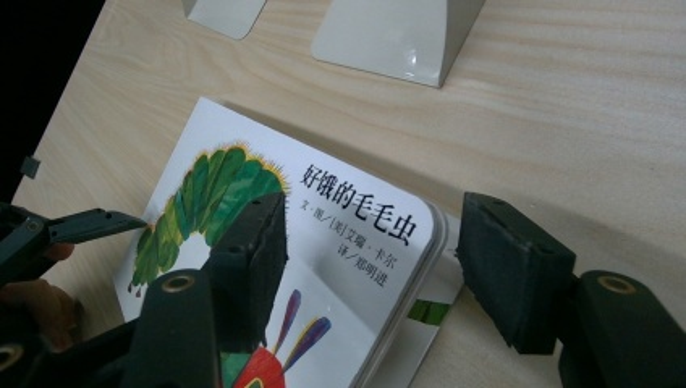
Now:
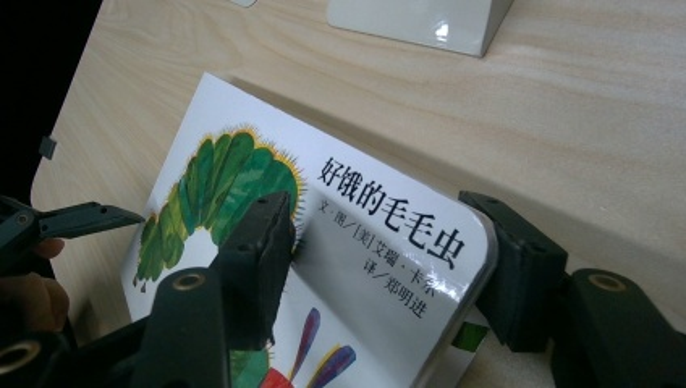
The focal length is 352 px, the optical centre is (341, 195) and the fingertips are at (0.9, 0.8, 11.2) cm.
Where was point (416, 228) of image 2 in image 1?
[380, 216]
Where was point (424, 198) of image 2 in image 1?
[386, 192]
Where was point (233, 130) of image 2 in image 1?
[227, 146]
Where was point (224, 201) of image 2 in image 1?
[217, 207]
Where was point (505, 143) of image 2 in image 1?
[459, 156]
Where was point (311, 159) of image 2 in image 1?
[295, 166]
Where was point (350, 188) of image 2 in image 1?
[327, 188]
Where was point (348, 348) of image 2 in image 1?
[324, 319]
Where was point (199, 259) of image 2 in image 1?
[192, 261]
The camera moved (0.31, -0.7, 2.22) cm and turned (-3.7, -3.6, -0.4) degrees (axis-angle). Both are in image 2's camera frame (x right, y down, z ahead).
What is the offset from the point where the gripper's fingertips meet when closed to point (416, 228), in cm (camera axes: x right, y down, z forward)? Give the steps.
Match in image 1: (380, 216)
Lens distortion: small
With the camera's turn undone = (380, 216) rotated by (3.7, 3.6, 0.4) degrees = (402, 194)
Disparity in y = 194 − 228 = -34 px
Pixels from centre = 194 − 195 = -1 px
Depth = (focal length × move down − pixels from centre × move ahead) ÷ disparity = (352 × (-0.7) − (-1) × 2.22) ÷ (-34) = (-246.4 − (-2.22)) ÷ (-34) = -244.18 ÷ (-34) = 7.2 cm
Right of the camera = (x − centre x) × depth ÷ focal length = (416 − 341) × 7.2 ÷ 352 = 1.5 cm
Down from the camera = (y − centre y) × depth ÷ focal length = (228 − 195) × 7.2 ÷ 352 = 0.7 cm
Offset = (right, down, depth) − fingertips = (1.5, 0.7, 7.2) − (0.9, 0.8, 11.2) = (0.6, -0.1, -4.0) cm
Would the fingertips close on that exact spot? maybe
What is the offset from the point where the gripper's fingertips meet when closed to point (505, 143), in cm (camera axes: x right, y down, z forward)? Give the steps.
Match in image 1: (459, 156)
Lens distortion: small
With the camera's turn undone = (459, 156) rotated by (3.7, 3.6, 0.4) degrees = (486, 133)
Disparity in x = 486 − 505 = -19 px
Pixels from centre = 486 − 341 = 145 px
Depth = (focal length × move right − pixels from centre × move ahead) ÷ disparity = (352 × 0.31 − 145 × 2.22) ÷ (-19) = (109.12 − 321.9) ÷ (-19) = -212.78 ÷ (-19) = 11.2 cm
Right of the camera = (x − centre x) × depth ÷ focal length = (505 − 341) × 11.2 ÷ 352 = 5.2 cm
Down from the camera = (y − centre y) × depth ÷ focal length = (143 − 195) × 11.2 ÷ 352 = -1.7 cm
Offset = (right, down, depth) − fingertips = (5.2, -1.7, 11.2) − (0.9, 0.8, 11.2) = (4.3, -2.5, 0.0) cm
Would the fingertips close on that exact spot? no
